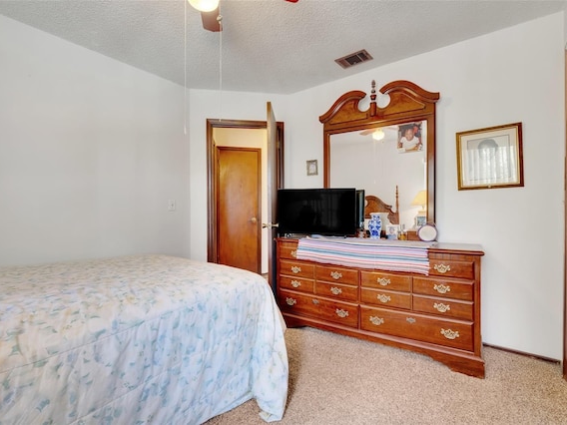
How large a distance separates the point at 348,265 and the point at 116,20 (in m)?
2.52

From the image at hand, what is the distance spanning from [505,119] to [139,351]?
8.97 feet

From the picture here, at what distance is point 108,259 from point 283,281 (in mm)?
1436

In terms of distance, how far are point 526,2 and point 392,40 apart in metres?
0.85

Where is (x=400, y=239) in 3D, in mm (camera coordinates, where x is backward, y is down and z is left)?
(-2417, 240, -1026)

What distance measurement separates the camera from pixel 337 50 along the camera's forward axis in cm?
239

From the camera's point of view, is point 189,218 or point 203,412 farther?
point 189,218

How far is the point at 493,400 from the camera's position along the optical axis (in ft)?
5.05

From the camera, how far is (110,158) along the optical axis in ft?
8.37

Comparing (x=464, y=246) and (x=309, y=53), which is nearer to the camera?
(x=464, y=246)

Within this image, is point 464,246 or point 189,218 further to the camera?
point 189,218

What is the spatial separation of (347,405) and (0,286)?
5.96 ft

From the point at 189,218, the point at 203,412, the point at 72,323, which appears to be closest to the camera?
the point at 72,323

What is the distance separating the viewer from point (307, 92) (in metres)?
3.17

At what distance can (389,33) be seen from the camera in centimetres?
215

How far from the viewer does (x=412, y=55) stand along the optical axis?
8.06 feet

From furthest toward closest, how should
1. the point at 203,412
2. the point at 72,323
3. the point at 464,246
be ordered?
the point at 464,246 → the point at 203,412 → the point at 72,323

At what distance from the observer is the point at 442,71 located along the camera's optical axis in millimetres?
2341

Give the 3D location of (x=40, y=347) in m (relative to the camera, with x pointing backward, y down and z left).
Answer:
(-0.87, 0.40, 0.72)

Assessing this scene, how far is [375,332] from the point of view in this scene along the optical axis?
216 centimetres

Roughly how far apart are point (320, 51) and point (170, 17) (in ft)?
3.89

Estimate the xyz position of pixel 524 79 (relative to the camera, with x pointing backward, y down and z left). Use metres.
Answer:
(-2.01, -0.98, -1.78)

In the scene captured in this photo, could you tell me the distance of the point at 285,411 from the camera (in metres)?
1.49
